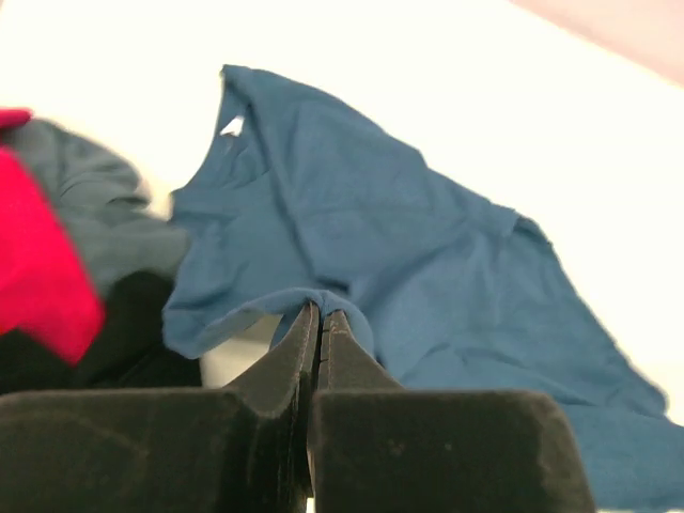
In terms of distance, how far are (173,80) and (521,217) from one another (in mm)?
374

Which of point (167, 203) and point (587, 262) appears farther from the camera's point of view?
point (587, 262)

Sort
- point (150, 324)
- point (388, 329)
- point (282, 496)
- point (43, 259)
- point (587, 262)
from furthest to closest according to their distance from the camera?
1. point (587, 262)
2. point (388, 329)
3. point (150, 324)
4. point (43, 259)
5. point (282, 496)

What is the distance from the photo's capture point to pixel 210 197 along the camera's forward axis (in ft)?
1.22

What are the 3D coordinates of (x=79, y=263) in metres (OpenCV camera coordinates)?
(-0.157, 0.001, 0.246)

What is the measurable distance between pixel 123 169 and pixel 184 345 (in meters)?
0.14

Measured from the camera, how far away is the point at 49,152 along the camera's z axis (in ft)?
0.89

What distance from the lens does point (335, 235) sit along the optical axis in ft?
1.29

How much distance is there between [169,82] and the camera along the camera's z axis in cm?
39.3

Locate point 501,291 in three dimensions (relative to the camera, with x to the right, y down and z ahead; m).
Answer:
(0.163, 0.031, 0.432)

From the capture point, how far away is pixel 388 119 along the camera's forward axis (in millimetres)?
448

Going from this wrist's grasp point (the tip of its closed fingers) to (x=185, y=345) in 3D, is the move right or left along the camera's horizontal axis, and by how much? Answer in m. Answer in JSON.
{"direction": "left", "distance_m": 0.103}

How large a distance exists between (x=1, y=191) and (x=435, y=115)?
0.39 meters

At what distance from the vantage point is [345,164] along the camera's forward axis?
408mm

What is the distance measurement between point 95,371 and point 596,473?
1.339 ft

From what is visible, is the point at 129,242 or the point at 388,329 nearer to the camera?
the point at 129,242

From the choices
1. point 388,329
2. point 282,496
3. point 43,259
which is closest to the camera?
point 282,496

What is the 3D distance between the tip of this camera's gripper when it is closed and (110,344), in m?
0.17

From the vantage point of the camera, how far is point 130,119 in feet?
1.25

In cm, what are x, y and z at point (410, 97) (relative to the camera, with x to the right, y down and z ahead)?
(7.3, -18.0, 45.8)

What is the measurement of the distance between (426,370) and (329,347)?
0.31m

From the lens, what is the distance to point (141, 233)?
0.28 meters

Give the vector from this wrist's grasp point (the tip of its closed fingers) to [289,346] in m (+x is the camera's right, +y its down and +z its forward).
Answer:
(-0.007, 0.002, -0.047)

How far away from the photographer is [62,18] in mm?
376

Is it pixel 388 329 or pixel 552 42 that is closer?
pixel 388 329

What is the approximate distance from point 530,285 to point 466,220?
0.339ft

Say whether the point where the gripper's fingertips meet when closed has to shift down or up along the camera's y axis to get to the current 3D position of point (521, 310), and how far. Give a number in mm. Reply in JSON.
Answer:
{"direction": "down", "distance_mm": 33}
